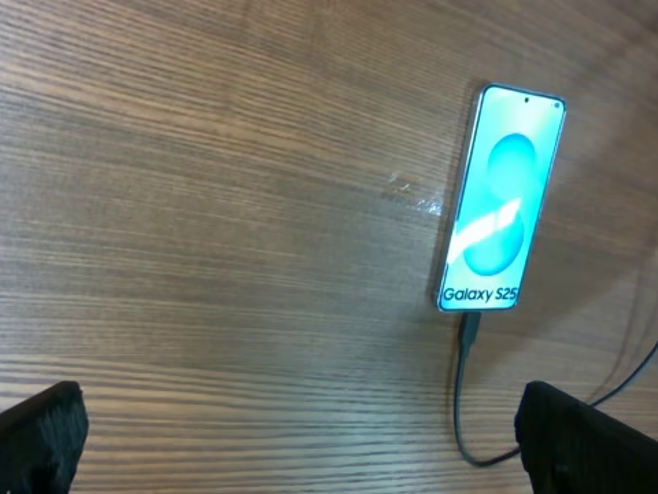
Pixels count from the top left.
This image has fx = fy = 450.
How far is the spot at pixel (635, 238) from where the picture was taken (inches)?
Approx. 15 inches.
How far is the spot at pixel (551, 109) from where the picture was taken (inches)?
Approx. 11 inches.
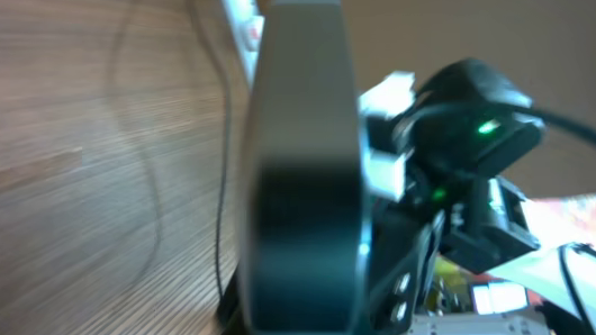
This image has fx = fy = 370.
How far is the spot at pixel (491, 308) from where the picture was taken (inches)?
Approx. 93 inches.
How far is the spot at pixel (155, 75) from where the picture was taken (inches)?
Approx. 16 inches.
